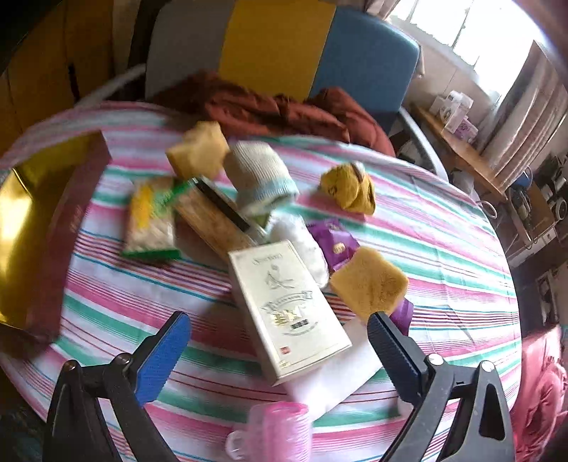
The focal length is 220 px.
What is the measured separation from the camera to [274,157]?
195 mm

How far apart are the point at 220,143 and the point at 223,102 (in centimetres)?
11.5

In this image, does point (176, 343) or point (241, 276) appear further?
point (241, 276)

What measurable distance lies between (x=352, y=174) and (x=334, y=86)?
2.216 feet

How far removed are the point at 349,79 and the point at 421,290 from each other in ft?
2.62

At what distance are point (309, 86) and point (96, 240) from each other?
84.2 cm

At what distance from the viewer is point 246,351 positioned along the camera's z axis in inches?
6.69

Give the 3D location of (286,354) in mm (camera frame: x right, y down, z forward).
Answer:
(5, 64, 121)

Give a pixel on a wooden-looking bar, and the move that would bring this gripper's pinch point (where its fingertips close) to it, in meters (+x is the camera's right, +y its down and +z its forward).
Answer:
(212, 220), offset (-0.064, -0.063, 0.072)

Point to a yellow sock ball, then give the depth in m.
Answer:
(350, 189), 0.251 m

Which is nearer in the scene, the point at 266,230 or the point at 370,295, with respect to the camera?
the point at 370,295

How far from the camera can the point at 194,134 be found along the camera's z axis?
0.21m

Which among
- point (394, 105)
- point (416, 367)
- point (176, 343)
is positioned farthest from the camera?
point (394, 105)

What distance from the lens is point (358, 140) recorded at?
469 mm

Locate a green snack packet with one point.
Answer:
[153,216]

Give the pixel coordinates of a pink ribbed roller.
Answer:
[280, 429]

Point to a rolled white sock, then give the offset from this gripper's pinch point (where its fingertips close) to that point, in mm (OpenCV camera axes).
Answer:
(258, 174), offset (-19, -102, 56)

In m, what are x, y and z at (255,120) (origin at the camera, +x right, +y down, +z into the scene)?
(-0.037, -0.207, 0.309)

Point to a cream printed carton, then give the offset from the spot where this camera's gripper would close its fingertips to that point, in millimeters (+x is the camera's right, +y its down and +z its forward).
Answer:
(287,309), offset (5, 3, 10)

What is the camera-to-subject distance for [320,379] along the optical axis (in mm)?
153

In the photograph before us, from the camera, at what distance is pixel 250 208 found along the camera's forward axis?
197 mm

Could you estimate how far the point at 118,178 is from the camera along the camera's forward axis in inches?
8.98

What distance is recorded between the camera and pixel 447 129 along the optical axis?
726 mm
